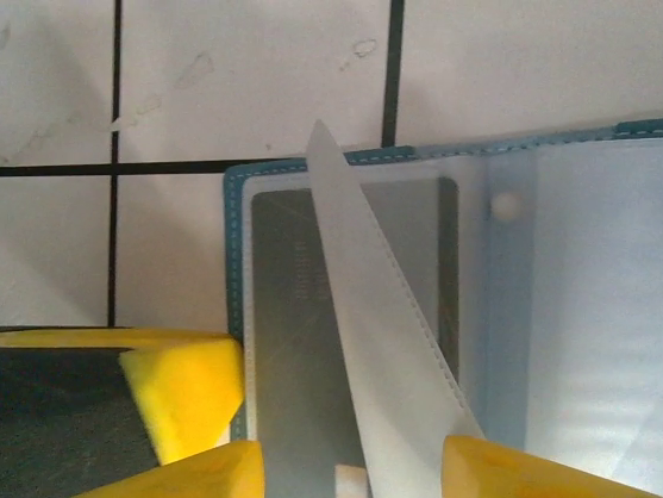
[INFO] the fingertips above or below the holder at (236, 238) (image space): below
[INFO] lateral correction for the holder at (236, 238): left
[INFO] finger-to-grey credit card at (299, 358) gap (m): 0.035
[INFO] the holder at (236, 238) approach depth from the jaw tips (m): 0.063
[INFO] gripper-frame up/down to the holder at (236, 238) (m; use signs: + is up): 0.024
